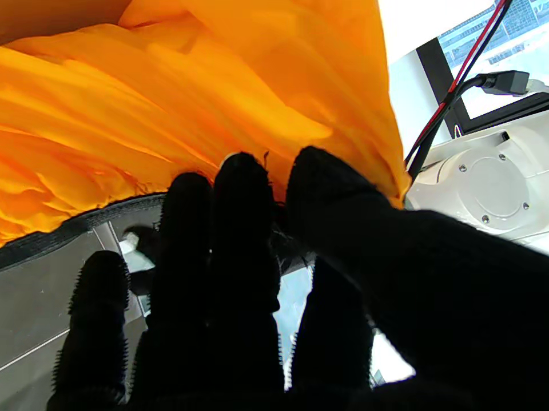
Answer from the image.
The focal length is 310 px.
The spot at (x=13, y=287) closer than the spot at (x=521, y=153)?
Nope.
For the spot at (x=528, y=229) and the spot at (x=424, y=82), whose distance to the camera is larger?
spot at (x=424, y=82)
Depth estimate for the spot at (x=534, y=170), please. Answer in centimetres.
26.8
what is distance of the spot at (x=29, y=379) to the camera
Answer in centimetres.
43.2
